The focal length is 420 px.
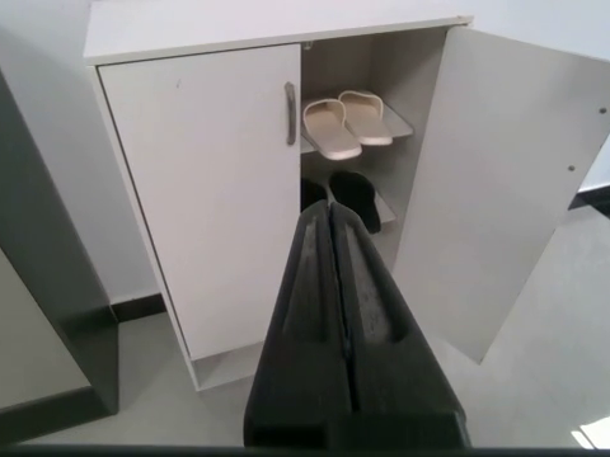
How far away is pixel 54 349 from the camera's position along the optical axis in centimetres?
78.9

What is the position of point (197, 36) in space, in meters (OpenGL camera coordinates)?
(-0.140, 0.249, -0.541)

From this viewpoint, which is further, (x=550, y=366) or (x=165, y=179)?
(x=550, y=366)

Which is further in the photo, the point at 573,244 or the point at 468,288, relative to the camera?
the point at 573,244

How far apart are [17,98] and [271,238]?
0.546 meters

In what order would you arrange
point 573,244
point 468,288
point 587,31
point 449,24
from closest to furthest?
point 449,24 → point 468,288 → point 587,31 → point 573,244

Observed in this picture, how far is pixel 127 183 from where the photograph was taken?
60.3cm

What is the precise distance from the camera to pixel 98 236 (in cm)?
102.6

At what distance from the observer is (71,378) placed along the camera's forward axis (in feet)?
2.835

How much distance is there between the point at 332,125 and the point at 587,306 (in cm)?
102.2

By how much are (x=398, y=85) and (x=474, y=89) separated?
21.6cm

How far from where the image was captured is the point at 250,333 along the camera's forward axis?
968mm

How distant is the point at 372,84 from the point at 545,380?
2.905 ft

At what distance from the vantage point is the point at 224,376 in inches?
41.83

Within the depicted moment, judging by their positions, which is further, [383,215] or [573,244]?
[573,244]

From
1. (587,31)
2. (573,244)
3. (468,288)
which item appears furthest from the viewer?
(573,244)

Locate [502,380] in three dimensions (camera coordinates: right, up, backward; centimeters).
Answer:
(51.5, -39.8, -110.3)

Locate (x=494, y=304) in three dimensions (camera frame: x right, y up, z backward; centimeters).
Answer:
(36.4, -14.6, -81.4)

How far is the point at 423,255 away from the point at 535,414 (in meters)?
0.536

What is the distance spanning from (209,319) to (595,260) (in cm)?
127.1

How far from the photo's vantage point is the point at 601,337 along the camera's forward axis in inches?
47.62

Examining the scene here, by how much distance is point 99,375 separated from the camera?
0.949 meters

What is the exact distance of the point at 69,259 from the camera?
0.900 metres
